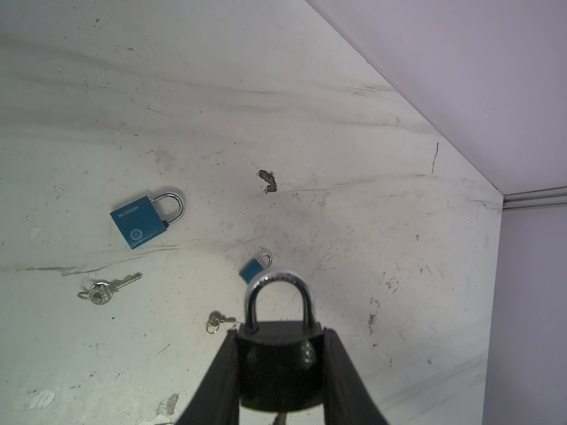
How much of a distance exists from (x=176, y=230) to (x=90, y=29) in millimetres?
206

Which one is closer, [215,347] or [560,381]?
[215,347]

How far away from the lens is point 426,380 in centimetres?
41.2

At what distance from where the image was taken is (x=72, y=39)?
0.750 ft

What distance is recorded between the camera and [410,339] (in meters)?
0.403

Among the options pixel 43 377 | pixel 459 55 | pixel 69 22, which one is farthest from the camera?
pixel 459 55

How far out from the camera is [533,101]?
15.83 inches

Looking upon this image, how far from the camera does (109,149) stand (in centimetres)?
23.5

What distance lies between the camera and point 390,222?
1.333 ft

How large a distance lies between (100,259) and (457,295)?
1.920 feet

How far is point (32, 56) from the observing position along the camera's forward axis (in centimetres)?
21.4

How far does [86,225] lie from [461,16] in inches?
20.71

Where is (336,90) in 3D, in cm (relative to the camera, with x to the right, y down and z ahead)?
(8.5, -18.1, 37.8)

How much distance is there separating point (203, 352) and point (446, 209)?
49.7cm

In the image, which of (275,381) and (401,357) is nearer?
(275,381)

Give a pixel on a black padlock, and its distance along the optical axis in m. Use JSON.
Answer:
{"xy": [279, 368], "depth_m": 0.085}

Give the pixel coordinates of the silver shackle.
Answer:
(279, 290)

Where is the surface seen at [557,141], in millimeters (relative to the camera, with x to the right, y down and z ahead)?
(517, -126, 450)

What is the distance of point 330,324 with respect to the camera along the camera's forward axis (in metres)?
0.333
